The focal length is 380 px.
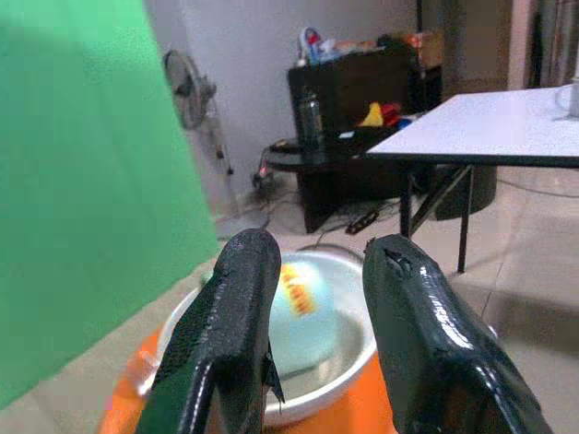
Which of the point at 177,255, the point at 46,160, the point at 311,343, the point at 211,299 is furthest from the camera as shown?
the point at 177,255

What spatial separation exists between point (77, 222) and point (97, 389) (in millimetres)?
162

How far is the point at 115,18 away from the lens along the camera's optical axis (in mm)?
384

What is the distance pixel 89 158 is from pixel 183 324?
0.372m

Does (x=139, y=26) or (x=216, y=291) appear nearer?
(x=216, y=291)

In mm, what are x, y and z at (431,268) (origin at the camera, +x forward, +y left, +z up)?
(72, -27, -10)

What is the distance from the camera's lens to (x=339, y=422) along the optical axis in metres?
0.242

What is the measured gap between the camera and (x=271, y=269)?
7.5 cm

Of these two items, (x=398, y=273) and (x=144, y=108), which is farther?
(x=144, y=108)

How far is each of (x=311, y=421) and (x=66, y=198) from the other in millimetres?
304

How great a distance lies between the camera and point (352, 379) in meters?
0.219

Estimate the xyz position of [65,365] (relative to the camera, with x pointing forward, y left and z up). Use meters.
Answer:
(0.381, 0.229, -0.152)

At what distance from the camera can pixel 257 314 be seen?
65mm

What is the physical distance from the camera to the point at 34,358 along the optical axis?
358 millimetres

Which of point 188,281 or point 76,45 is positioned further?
point 188,281

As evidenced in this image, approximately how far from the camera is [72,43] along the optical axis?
0.355 m

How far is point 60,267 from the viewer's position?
0.369 metres

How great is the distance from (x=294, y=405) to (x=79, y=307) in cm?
28.5

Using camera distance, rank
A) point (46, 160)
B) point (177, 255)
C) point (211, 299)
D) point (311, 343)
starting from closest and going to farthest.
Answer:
1. point (211, 299)
2. point (311, 343)
3. point (46, 160)
4. point (177, 255)

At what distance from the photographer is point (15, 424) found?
0.327 m

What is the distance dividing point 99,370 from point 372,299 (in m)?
0.376

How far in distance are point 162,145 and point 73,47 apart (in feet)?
0.417

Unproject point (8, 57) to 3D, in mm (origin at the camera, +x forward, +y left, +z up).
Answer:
(320, 240, 136)
